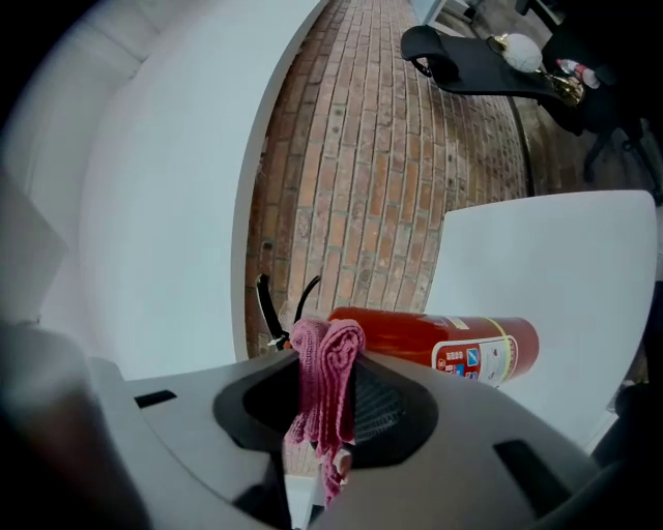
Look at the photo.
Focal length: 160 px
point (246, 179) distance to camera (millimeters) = 380
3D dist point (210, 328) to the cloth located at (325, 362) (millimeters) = 523
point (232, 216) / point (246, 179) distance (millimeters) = 121
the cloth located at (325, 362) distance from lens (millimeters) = 89
